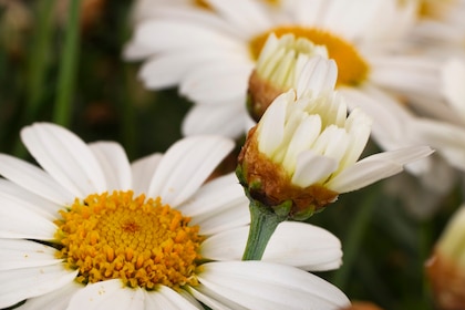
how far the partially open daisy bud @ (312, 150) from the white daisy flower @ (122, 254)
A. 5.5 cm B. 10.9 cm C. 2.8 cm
C.

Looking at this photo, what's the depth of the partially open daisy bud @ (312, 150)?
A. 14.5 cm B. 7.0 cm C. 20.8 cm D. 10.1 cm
A.

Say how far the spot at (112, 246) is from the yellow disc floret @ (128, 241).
0.2 cm.

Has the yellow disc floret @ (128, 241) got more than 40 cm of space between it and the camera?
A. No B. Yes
A.

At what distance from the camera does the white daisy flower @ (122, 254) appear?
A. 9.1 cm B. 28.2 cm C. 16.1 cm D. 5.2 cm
C.

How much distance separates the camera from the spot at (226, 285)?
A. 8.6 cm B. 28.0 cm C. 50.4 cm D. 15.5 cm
D.

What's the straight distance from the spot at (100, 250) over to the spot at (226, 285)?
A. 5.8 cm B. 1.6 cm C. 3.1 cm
B.

